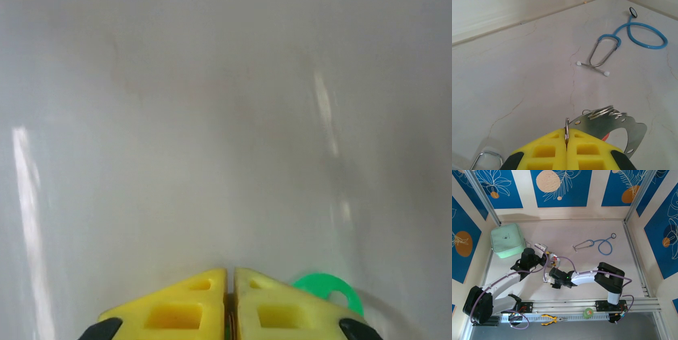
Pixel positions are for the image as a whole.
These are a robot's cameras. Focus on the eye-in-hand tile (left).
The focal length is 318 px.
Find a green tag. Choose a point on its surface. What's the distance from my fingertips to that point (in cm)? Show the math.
Where the fingertips would meet: at (231, 284), depth ≈ 9.4 cm
Green tag: at (329, 290), depth ≈ 9.9 cm
Ahead = object depth - fingertip depth = 9.9 - 9.4 = 0.5 cm
Right of the fingertips ≈ 3.1 cm
Down from the fingertips ≈ 0.4 cm
Total distance = √(ahead² + right² + down²) = √(0.5² + 3.1² + 0.4²) = 3.2 cm
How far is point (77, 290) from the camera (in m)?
0.09
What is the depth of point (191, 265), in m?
0.10
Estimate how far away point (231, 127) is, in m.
0.10
